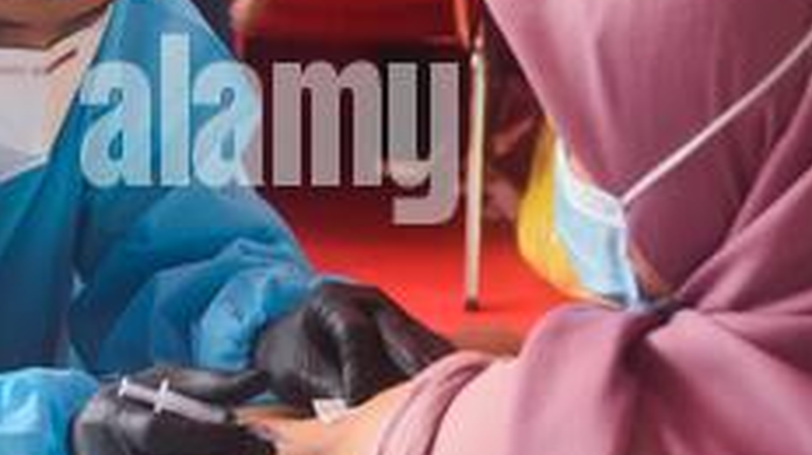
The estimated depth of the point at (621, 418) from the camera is 1.43 m.
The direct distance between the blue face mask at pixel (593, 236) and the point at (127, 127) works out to 0.46 m.
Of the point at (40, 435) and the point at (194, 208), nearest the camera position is the point at (40, 435).
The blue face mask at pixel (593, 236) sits 1.57 m from the camera.
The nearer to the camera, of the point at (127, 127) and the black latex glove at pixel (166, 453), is the black latex glove at pixel (166, 453).
